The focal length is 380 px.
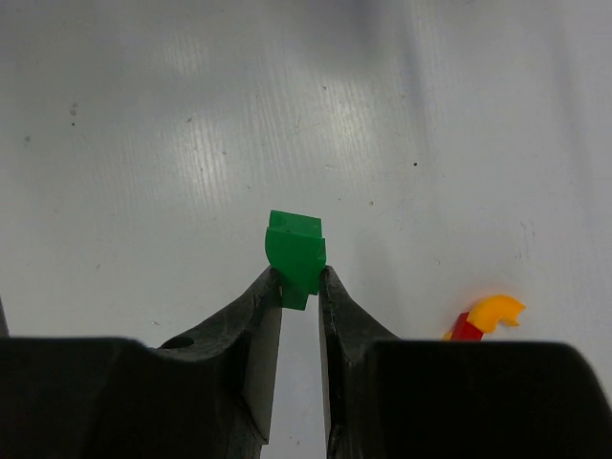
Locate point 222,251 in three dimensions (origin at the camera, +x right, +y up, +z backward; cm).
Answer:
(-6.6, -1.8, -27.0)

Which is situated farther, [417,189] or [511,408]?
[417,189]

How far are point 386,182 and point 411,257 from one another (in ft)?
0.186

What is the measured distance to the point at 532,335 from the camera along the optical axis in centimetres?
27.0

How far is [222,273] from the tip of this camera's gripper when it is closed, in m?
0.136

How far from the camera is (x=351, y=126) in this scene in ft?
0.868

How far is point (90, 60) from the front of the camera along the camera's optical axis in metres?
0.264

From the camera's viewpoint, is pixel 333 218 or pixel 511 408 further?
pixel 333 218

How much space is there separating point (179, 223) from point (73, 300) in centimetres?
9.8

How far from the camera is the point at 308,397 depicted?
0.900 ft

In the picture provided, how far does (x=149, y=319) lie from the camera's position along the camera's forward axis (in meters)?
0.273

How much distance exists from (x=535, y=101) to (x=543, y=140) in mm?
27

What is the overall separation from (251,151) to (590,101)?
0.242m

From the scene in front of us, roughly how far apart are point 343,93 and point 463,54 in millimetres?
88

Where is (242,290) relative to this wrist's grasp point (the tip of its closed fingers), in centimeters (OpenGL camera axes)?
(-4.6, -2.7, -12.2)

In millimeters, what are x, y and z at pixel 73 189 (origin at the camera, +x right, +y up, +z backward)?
(-174, 27, -269)

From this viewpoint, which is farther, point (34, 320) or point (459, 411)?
point (34, 320)

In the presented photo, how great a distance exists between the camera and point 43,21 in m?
0.263

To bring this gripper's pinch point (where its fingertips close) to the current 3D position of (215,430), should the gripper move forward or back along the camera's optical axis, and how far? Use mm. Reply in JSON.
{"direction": "back", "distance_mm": 90}

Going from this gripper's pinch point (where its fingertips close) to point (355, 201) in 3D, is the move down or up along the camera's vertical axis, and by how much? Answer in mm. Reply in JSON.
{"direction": "up", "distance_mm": 37}

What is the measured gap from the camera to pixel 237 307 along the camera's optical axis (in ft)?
0.325

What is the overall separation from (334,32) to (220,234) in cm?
16.3

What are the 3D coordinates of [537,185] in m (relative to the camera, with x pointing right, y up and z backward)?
(0.160, 0.030, -0.265)

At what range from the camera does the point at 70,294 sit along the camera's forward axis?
0.272 m

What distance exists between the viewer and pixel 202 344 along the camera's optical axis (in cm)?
7.2
